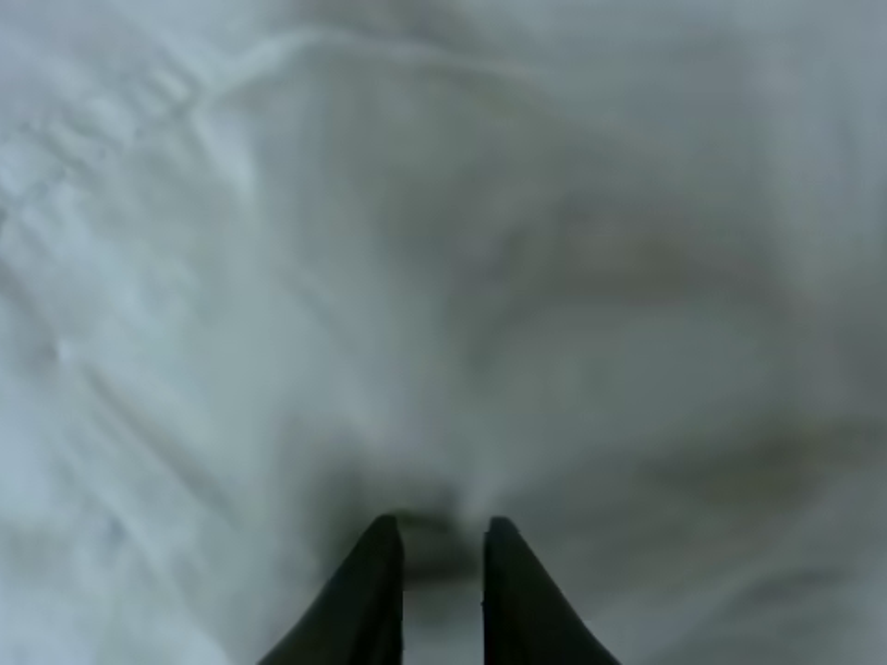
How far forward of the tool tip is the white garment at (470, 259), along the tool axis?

Still 3.7 centimeters.

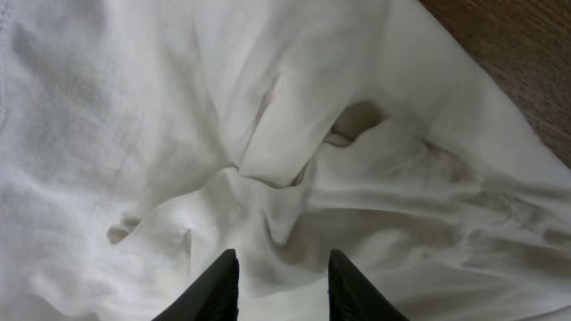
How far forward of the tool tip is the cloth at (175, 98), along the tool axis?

Still 3.5 centimeters.

